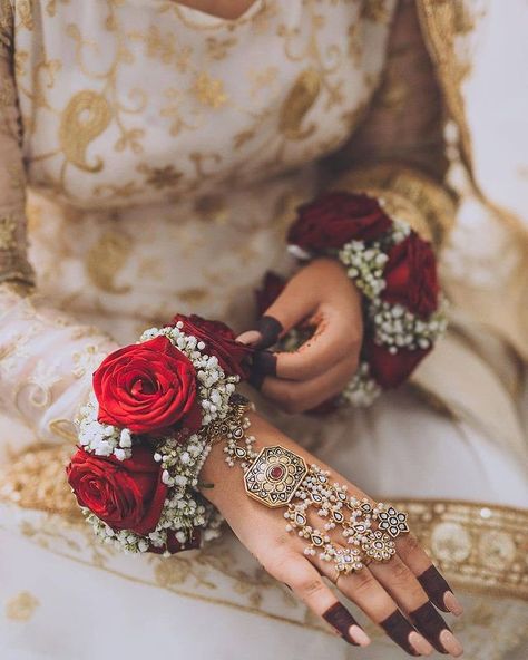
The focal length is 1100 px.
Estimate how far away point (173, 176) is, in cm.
76.2
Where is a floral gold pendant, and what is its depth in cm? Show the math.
Location: (275, 476)
Edge pixels: (253, 497), (296, 455)
Span in the image = √((296 - 253)² + (497 - 455)²) = 60 px
True span ≈ 3.5 cm
Depth = focal length × true span / span in the image = 1100 × 3.5 / 60 = 64.2 cm
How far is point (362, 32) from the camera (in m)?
0.828
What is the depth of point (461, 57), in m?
0.828
